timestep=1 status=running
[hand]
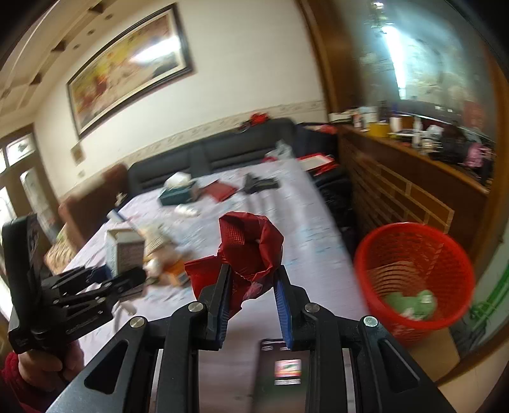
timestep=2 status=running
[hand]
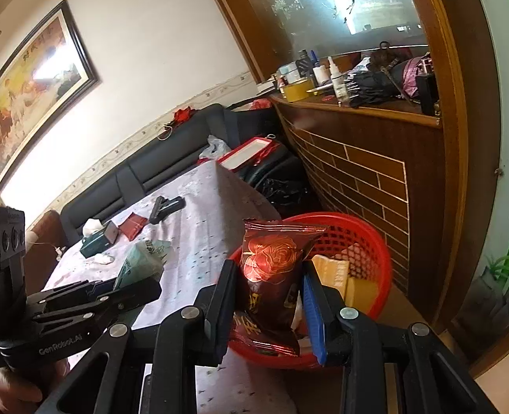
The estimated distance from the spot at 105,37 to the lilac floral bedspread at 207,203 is 1.91 m.
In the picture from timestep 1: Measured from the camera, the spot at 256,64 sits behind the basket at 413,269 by 1.12 m.
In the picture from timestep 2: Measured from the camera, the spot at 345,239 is 0.30 m away.
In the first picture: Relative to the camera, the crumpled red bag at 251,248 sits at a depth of 0.12 m.
